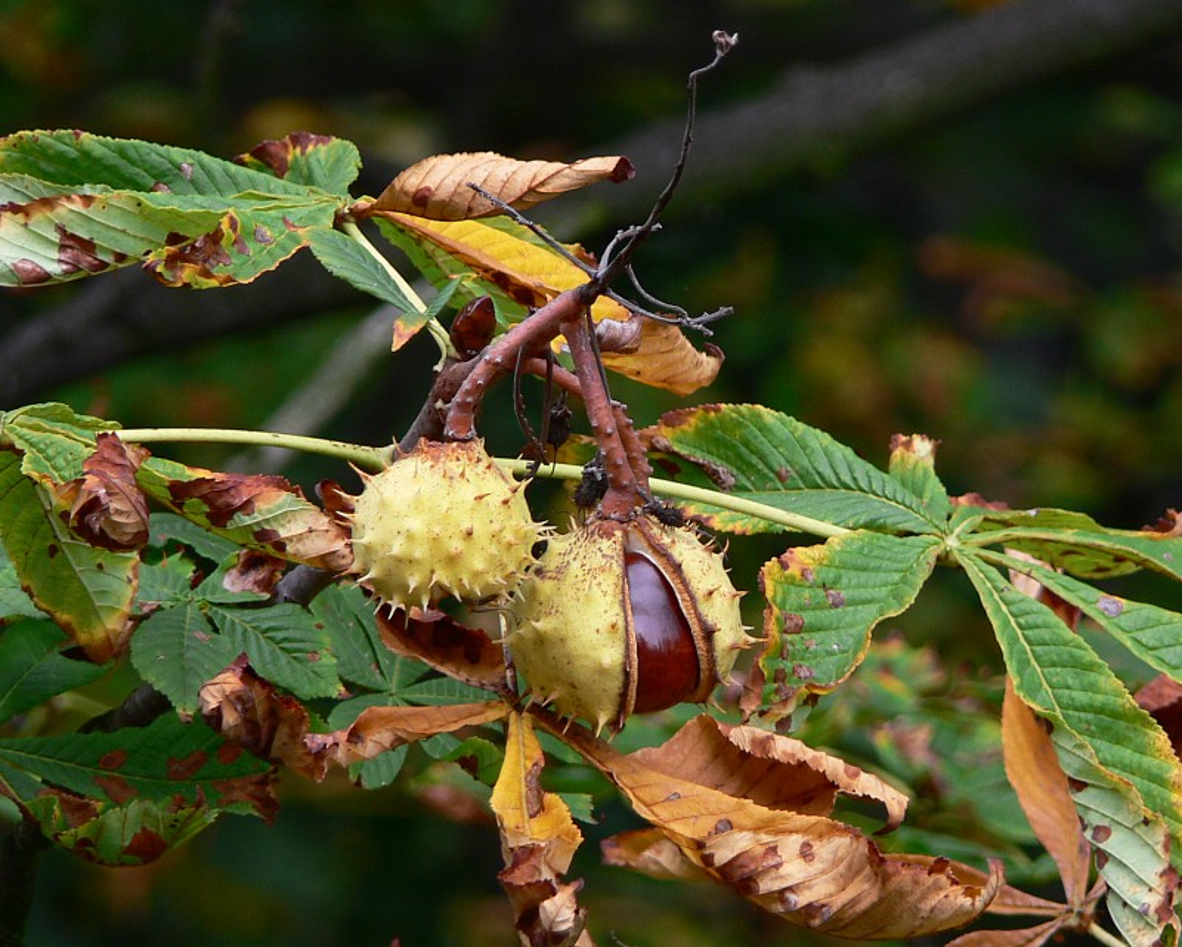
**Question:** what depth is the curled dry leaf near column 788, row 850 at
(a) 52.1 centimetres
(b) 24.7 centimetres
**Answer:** a

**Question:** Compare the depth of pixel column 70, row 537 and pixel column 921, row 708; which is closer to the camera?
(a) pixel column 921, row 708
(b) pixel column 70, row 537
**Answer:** b

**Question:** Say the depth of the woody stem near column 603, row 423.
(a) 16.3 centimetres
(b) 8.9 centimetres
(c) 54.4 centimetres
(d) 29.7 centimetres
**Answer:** c

